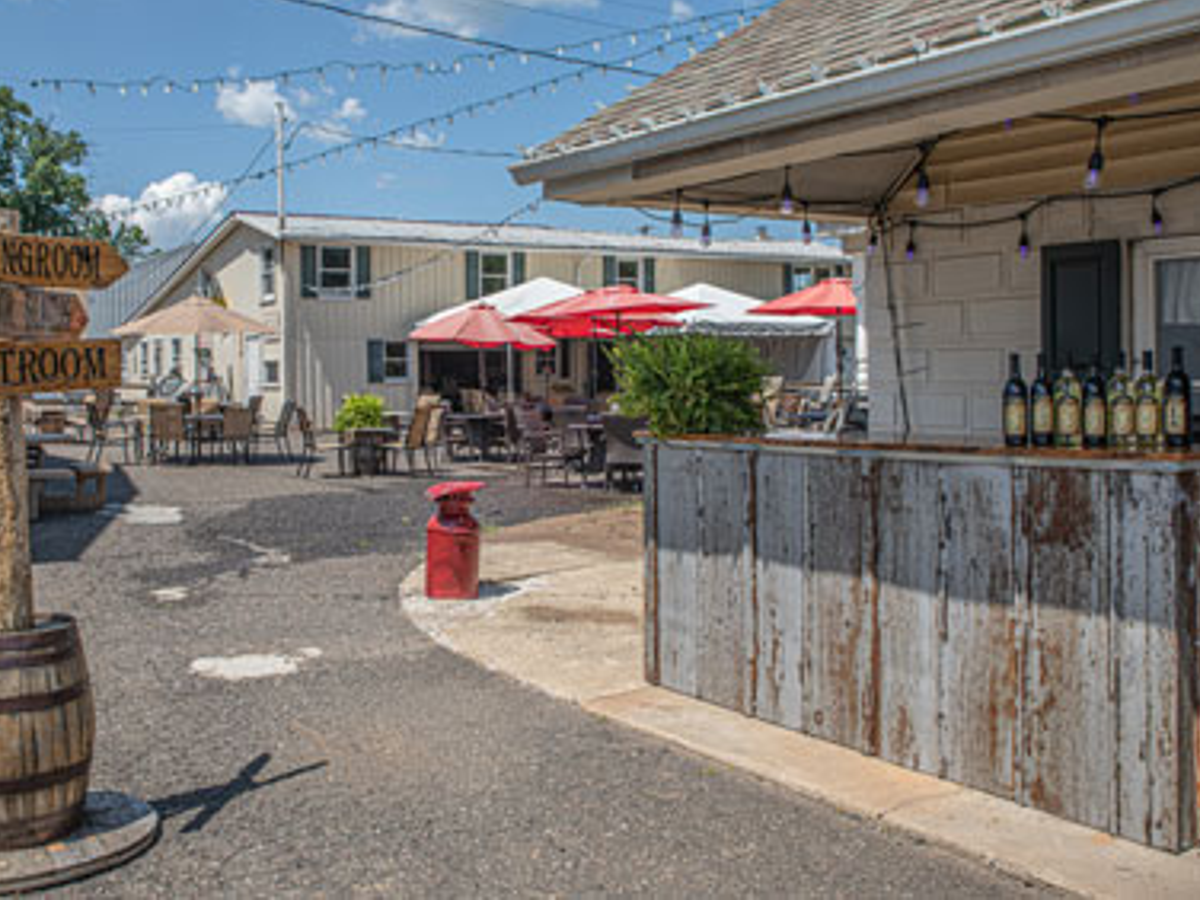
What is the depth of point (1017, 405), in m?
4.25
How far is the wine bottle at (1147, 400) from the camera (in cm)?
390.4
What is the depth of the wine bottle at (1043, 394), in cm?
415.6
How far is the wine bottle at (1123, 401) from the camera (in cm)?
393.9
